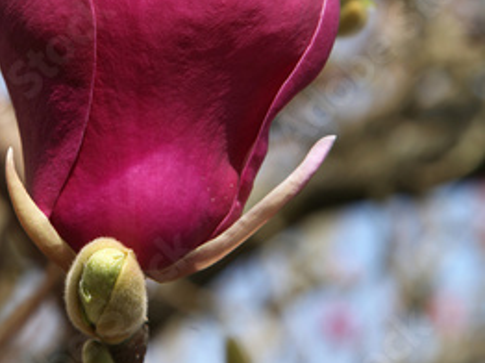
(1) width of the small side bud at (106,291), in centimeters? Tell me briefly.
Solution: The breadth of the small side bud at (106,291) is about 1.4 centimeters.
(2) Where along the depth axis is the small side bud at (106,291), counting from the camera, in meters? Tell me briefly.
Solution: The range from the camera to the small side bud at (106,291) is 0.285 meters.
